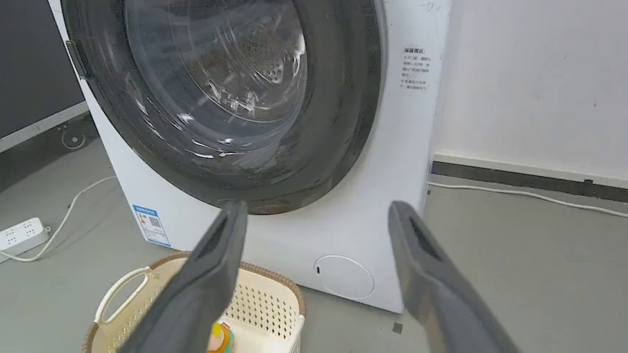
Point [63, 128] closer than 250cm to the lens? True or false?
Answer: true
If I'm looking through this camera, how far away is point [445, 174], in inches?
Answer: 41.4in
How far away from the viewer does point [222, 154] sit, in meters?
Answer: 0.566m
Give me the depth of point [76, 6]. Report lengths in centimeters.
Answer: 50.3cm
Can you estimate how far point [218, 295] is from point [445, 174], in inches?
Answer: 41.4in
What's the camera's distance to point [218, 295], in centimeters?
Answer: 8.6cm
